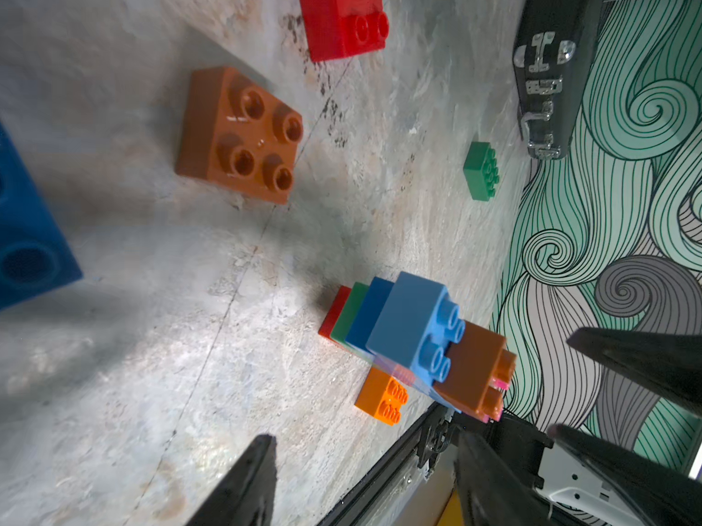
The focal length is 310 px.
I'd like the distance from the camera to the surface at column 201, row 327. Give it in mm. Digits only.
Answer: 125
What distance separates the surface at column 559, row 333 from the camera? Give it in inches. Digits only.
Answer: 26.6
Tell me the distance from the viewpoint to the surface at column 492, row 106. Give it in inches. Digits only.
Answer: 14.2
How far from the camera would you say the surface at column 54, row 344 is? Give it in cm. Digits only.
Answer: 9.1
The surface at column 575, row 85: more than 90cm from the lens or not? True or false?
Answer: False.
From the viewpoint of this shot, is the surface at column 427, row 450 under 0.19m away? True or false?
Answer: False.
